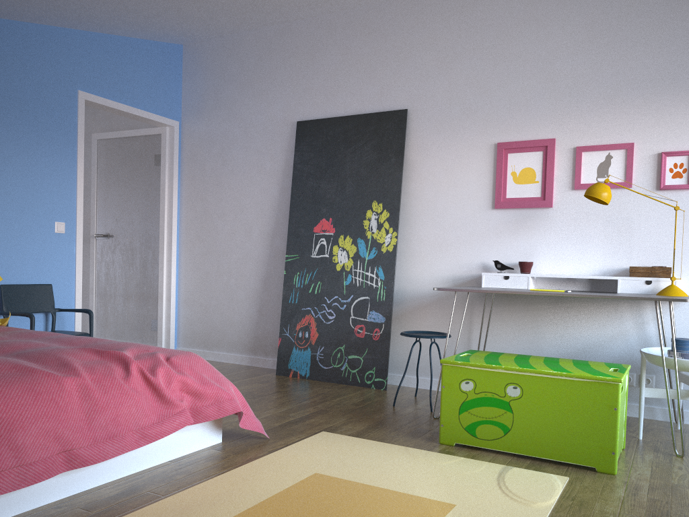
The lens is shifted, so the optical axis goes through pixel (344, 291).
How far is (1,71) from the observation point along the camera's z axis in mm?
3980

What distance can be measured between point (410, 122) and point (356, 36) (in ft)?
2.75

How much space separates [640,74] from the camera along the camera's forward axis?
3585 mm

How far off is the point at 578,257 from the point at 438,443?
64.3 inches

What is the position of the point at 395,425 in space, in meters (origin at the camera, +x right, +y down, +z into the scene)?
(0.28, 0.73, 3.25)

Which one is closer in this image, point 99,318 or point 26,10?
point 26,10

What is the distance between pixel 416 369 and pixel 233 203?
2.26 metres

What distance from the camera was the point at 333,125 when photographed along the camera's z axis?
15.1ft

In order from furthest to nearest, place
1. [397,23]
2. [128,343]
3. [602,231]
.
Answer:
[397,23], [602,231], [128,343]

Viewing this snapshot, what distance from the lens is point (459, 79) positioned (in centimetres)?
413

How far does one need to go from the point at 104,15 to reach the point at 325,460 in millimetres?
3436

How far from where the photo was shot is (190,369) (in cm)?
264

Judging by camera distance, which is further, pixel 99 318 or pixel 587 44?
pixel 99 318

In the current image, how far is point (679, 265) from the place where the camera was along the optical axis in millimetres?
3501

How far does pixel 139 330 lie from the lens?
554 cm

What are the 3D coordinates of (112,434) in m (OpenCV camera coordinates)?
(-0.86, 0.53, 2.20)

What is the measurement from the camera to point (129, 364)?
2.41 meters

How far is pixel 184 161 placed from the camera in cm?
541

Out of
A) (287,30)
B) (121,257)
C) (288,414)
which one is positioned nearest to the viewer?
(288,414)

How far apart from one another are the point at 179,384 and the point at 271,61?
331cm

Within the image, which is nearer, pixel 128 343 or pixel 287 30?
pixel 128 343

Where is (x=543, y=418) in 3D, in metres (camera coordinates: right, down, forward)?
(0.89, 0.57, 2.68)

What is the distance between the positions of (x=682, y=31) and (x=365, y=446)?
299 cm
